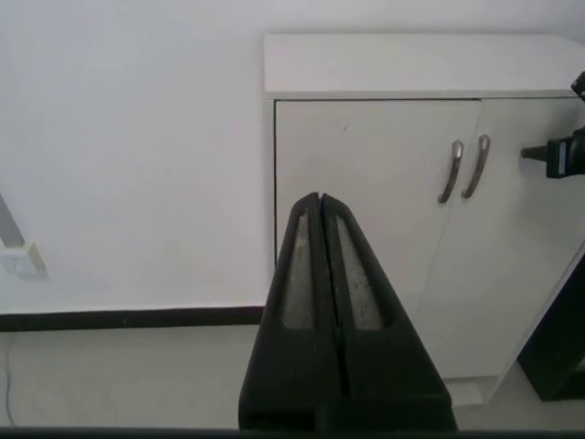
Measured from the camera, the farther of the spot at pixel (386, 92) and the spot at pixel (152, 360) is the spot at pixel (152, 360).
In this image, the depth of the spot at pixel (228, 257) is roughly 108.6 centimeters.
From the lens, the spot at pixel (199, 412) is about 103.8 centimeters away.
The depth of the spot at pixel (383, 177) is 57.1 centimeters.
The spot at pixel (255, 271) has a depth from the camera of 112.3 centimeters.
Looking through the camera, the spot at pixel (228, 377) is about 111.1 centimeters away.
